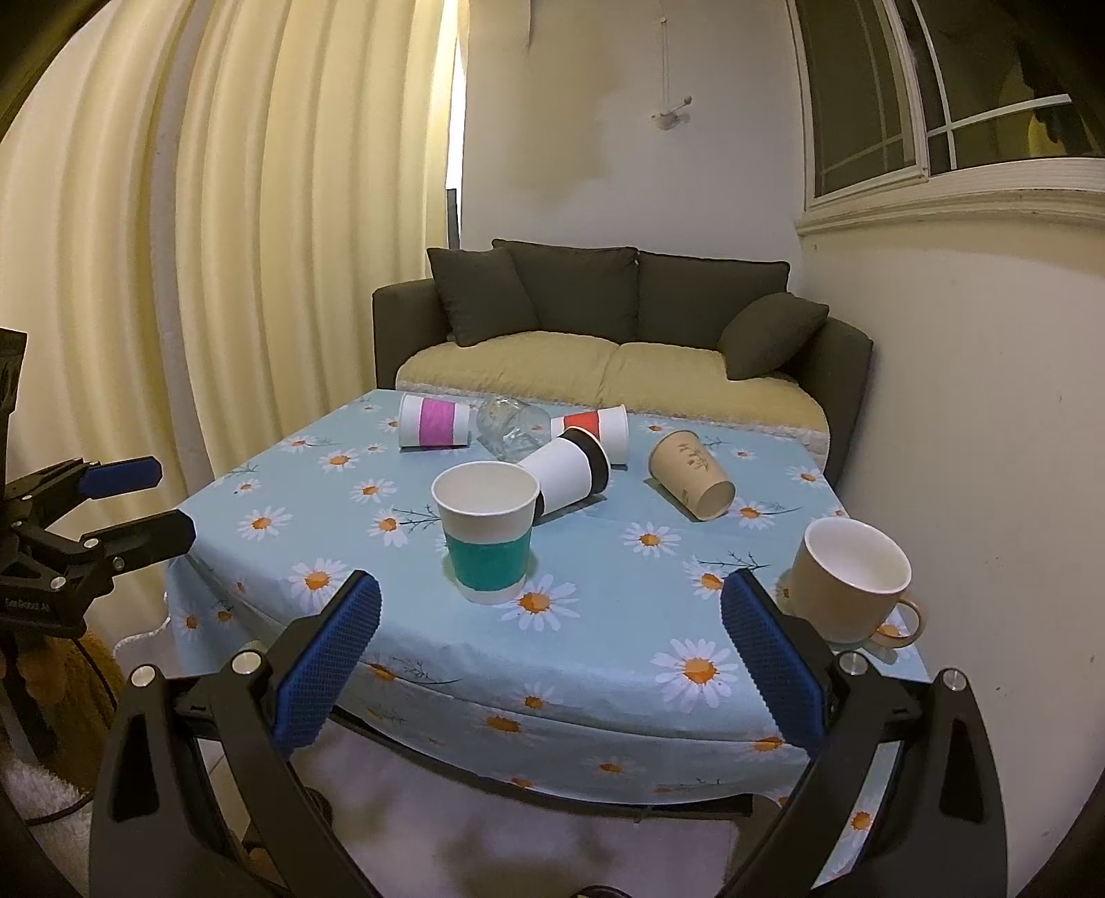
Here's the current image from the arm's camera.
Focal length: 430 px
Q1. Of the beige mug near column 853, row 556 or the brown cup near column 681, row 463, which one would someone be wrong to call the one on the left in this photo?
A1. the beige mug

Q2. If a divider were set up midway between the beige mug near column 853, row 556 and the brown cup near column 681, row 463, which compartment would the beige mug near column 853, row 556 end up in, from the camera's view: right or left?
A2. right

